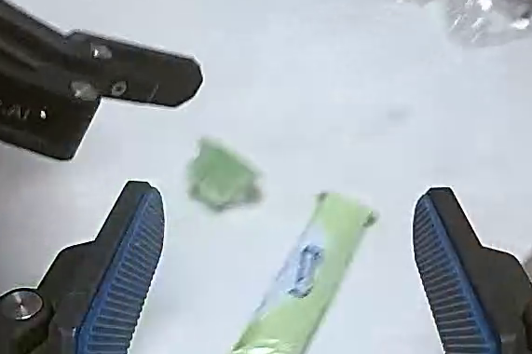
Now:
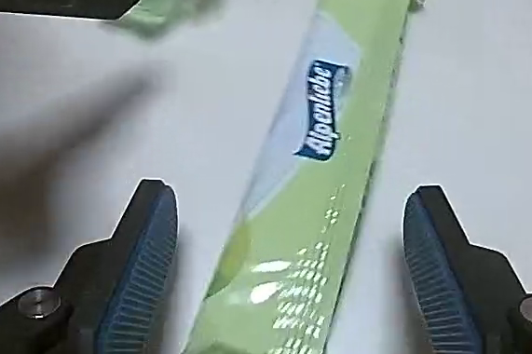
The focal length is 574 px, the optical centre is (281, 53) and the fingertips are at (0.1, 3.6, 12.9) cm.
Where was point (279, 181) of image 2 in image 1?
[277, 303]
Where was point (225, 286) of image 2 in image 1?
[244, 347]
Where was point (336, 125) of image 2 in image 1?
[312, 281]
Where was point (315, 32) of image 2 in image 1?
[310, 229]
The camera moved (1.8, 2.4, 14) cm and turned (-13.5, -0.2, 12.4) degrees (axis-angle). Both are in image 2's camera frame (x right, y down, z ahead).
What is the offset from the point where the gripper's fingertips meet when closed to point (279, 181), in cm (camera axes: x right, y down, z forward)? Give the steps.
Match in image 1: (277, 303)
Lens distortion: too large to triangulate
Depth by eye ~ 13.3 cm
Right of the camera = (x - centre x) * depth / focal length = (279 - 281) * 13.3 / 574 = 0.0 cm
Down from the camera = (y - centre y) * depth / focal length = (181 - 53) * 13.3 / 574 = 3.0 cm
From the fingertips = (right, down, depth) - fingertips = (0.0, 3.0, 13.3) - (0.1, 3.6, 12.9) = (-0.1, -0.6, 0.4) cm
Would closing now pinch that exact spot? maybe
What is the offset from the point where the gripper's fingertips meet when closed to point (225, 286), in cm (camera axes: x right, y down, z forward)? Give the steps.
Match in image 1: (244, 347)
Lens distortion: too large to triangulate
Depth by eye ~ 11.6 cm
Right of the camera ~ -1.2 cm
Down from the camera ~ 5.0 cm
From the fingertips = (right, down, depth) - fingertips = (-1.2, 5.0, 11.6) - (0.1, 3.6, 12.9) = (-1.3, 1.4, -1.3) cm
Would closing now pinch that exact spot? yes
